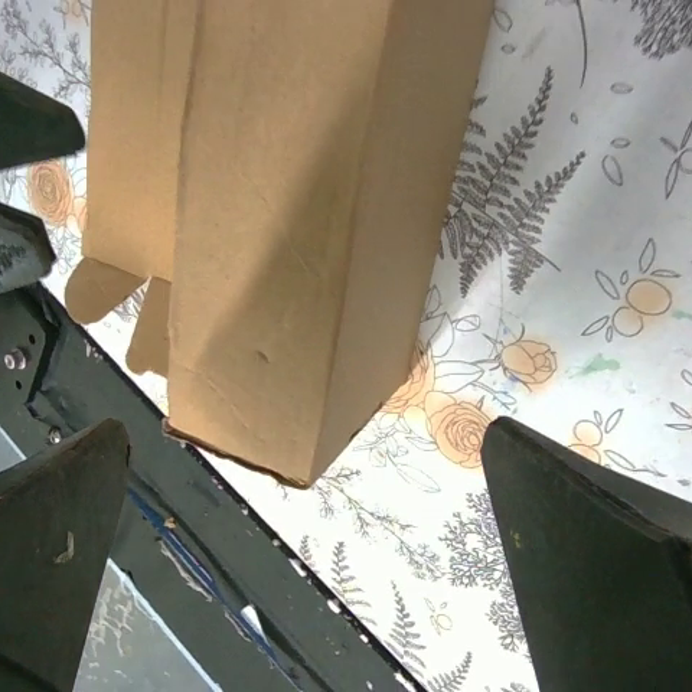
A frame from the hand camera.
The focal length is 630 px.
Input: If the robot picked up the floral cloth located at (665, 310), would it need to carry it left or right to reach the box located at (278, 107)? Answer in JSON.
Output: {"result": "left"}
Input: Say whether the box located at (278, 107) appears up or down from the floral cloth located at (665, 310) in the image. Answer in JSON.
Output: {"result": "up"}
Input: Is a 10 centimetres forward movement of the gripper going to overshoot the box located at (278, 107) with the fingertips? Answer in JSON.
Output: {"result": true}
